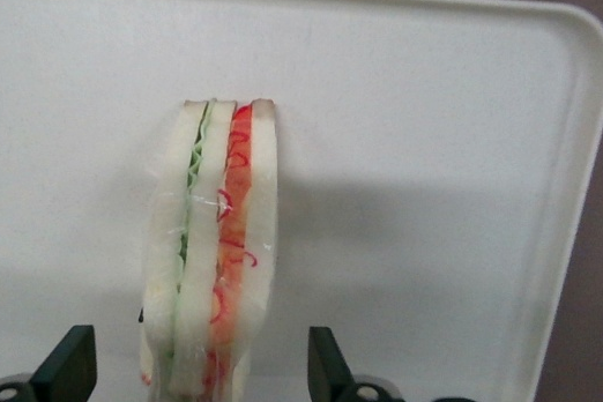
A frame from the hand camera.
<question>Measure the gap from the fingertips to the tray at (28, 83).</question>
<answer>roughly 0.156 metres</answer>
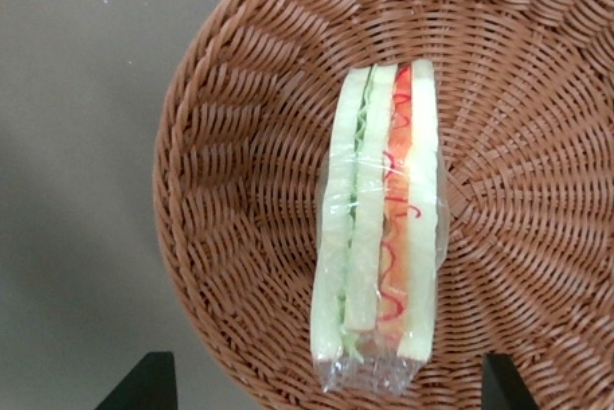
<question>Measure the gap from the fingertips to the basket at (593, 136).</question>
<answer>roughly 0.200 metres</answer>
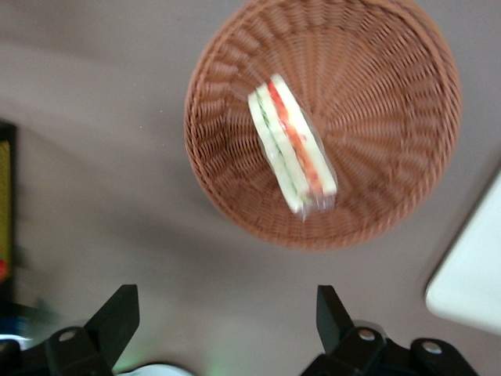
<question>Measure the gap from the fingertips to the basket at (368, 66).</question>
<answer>roughly 0.296 metres</answer>
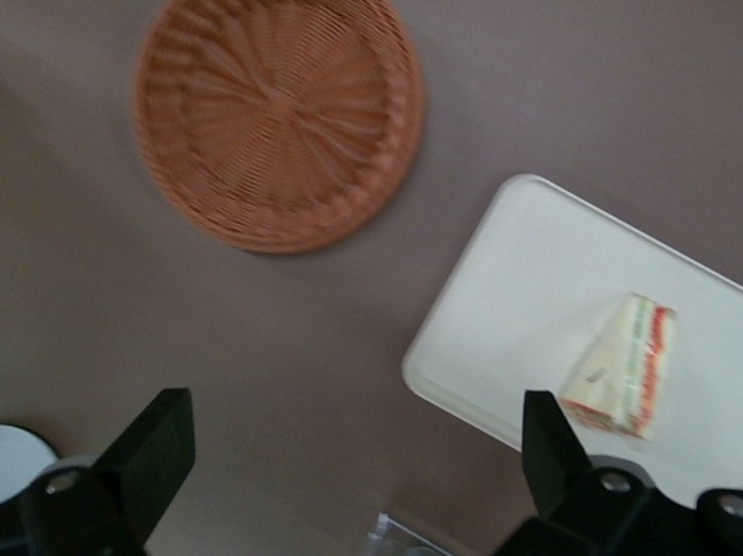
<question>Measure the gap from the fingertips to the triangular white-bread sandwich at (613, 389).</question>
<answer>roughly 0.430 metres</answer>
